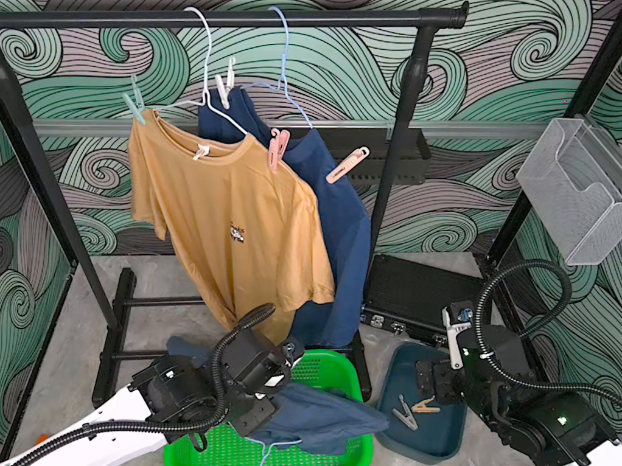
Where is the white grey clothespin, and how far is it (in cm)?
(406, 415), 91.9 cm
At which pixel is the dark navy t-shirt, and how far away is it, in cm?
(307, 154), 64.0 cm
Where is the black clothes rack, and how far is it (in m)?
(112, 355), 0.988 m
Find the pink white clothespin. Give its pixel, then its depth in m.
(349, 163), 0.583 m
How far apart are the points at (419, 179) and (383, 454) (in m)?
0.572
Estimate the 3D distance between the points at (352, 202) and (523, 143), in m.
0.670
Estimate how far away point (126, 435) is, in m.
0.434
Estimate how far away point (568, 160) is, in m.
0.949
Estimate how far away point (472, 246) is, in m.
1.262
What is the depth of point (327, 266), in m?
0.703
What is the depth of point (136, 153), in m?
0.826
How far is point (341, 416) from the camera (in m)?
0.830
